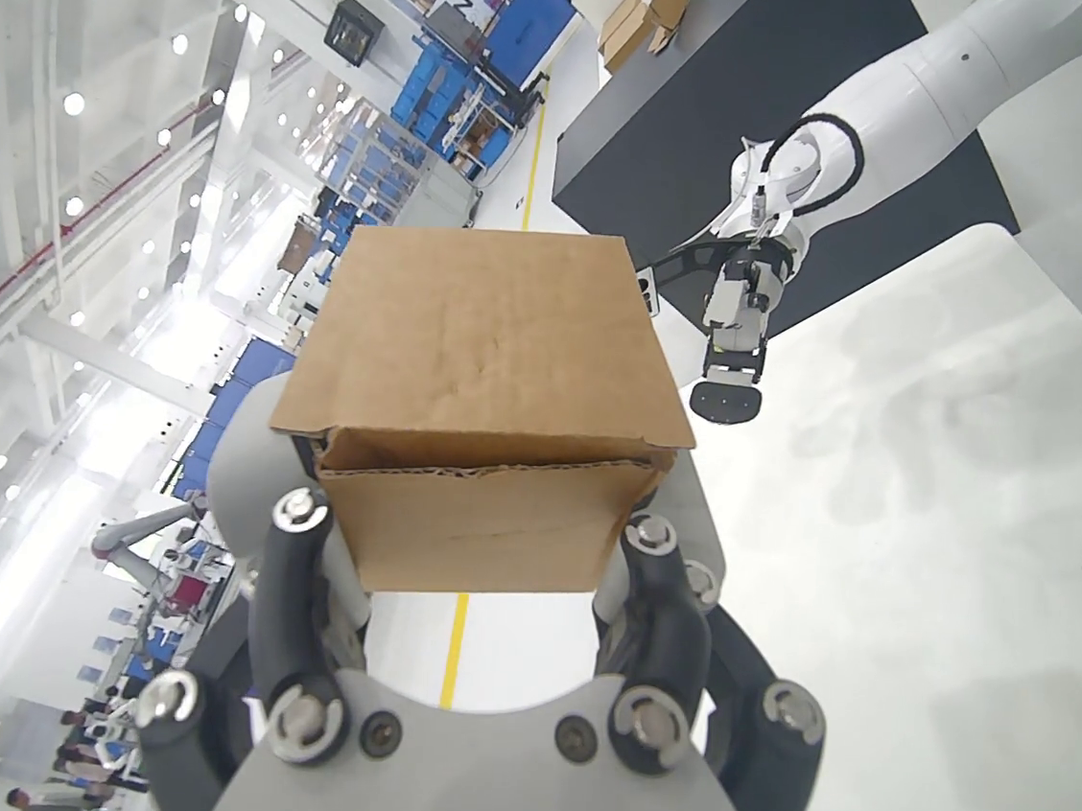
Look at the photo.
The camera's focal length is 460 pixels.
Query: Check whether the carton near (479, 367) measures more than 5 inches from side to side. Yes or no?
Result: no
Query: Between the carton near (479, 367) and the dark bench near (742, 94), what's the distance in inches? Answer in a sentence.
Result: The real-world distance between the carton near (479, 367) and the dark bench near (742, 94) is approximately 45.2 inches.
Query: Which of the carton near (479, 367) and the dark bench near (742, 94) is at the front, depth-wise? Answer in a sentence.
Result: Comparing how far the carton near (479, 367) and the dark bench near (742, 94) are from the camera, the nearer is the carton.
